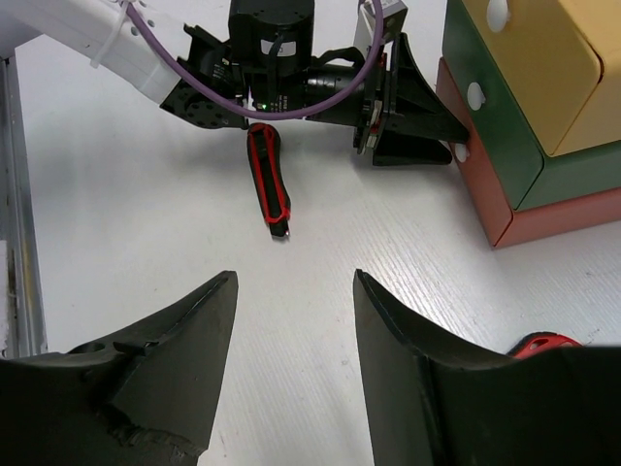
Query: To blur out the white knob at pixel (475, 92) for privacy, which half of the image should I blur, left or right?
Result: right
Query: Turning the photo 90 degrees so its right edge becomes the bottom, would the white knob be above or below the gripper?
Result: below
